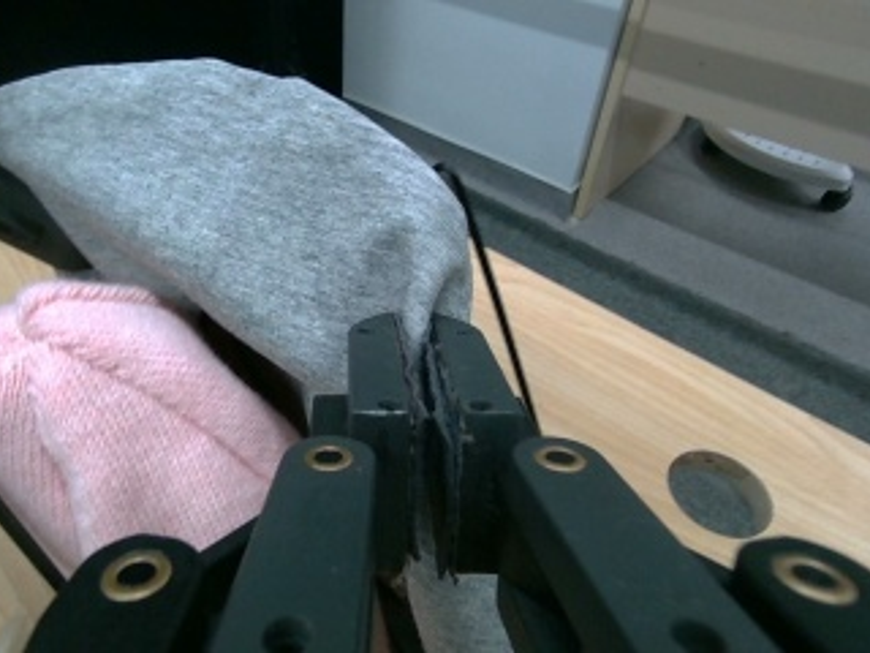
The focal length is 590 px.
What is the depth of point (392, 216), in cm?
11.8
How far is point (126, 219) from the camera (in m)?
0.143
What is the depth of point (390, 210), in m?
0.119
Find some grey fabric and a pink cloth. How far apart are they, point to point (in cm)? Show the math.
Grey fabric: at (235, 197), depth ~ 12.7 cm
Pink cloth: at (123, 442), depth ~ 11.6 cm
Gap across the image ~ 5.4 cm
Depth gap = 12.7 - 11.6 = 1.1 cm
Straight-line distance = sqrt(gap across the image**2 + depth gap**2) = sqrt(5.4**2 + 1.1**2) = 5.5 cm
